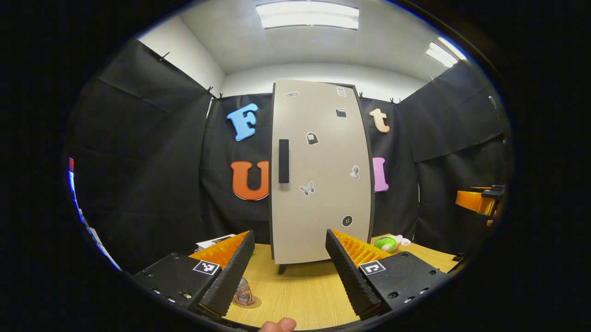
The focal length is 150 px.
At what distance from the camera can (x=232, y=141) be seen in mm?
1018

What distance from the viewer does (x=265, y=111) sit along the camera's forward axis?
1110 mm

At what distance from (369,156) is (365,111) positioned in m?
0.785

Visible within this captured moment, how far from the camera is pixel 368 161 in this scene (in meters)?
0.490

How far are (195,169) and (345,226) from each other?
96.5cm

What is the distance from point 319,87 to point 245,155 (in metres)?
0.688

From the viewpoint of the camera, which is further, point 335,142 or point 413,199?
point 413,199

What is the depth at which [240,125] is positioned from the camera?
1058 millimetres

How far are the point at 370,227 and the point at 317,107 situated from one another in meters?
0.542

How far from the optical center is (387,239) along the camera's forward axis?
19.72 inches

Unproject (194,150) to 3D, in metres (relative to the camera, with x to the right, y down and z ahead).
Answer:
(-0.700, -0.136, 0.863)

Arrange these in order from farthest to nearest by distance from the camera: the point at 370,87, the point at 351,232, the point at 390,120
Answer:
the point at 370,87 → the point at 390,120 → the point at 351,232

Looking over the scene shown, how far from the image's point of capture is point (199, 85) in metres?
0.873

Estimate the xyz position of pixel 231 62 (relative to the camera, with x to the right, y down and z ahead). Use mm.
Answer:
(-852, -1624, 1376)

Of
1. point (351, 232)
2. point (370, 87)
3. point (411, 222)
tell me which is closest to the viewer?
point (351, 232)

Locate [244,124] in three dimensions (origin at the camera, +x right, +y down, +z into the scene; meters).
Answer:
(-0.380, -0.384, 1.062)

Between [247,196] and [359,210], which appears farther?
[247,196]

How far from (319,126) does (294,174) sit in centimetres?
20.9

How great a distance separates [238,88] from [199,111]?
0.793 m

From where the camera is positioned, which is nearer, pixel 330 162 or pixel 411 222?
pixel 330 162

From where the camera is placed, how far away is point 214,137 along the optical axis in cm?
98.9

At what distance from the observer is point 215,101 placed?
42.75 inches

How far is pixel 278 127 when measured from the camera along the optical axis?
1.559 feet
